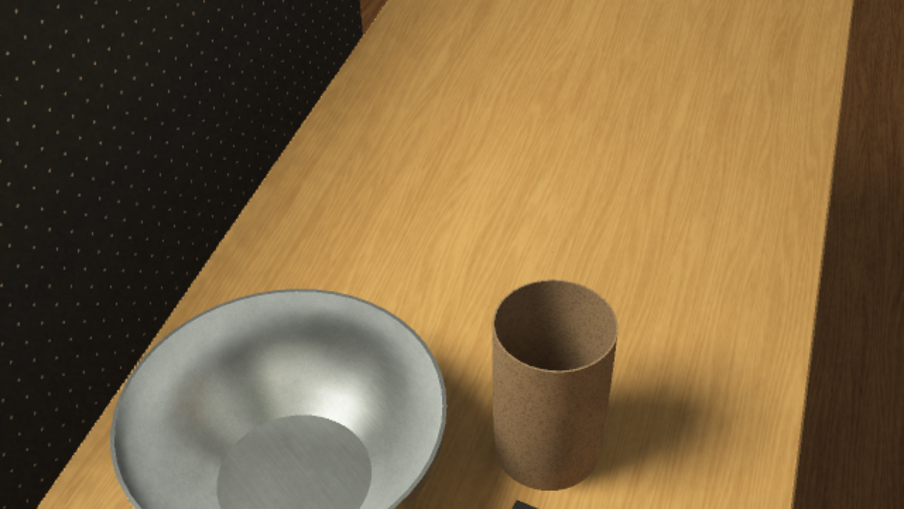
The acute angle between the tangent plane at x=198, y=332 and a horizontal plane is 80 degrees.
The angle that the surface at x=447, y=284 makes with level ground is 0 degrees.
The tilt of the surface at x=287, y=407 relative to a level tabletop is 37 degrees.
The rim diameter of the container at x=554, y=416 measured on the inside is 8.1 centimetres.
